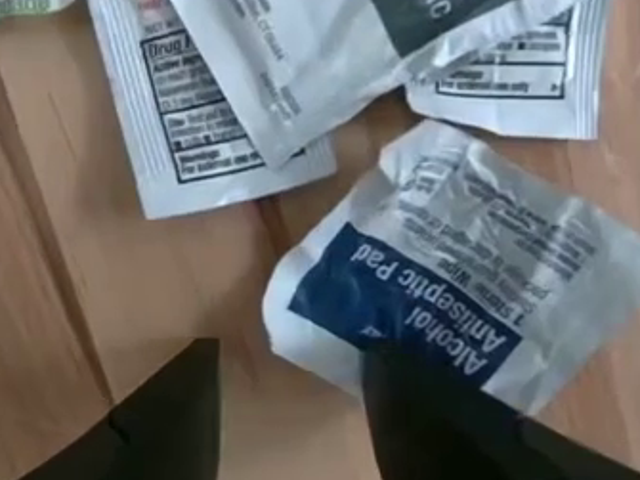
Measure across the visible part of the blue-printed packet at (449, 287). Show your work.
Actual size ≈ 5.0 cm
Endpoints: (326, 218), (584, 363)
Apparent size = sqrt((584 - 326)^2 + (363 - 218)^2) = 296 px
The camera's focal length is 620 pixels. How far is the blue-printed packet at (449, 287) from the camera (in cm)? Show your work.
Distance from the camera = focal length * actual size / apparent size = 620 * 5.0 / 296 = 10.5 cm
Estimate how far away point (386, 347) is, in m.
0.101
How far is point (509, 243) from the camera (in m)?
0.102
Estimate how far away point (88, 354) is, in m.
0.111
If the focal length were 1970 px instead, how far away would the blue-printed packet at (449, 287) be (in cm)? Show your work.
Distance from the camera = focal length * actual size / apparent size = 1970 * 5.0 / 296 = 33.3 cm
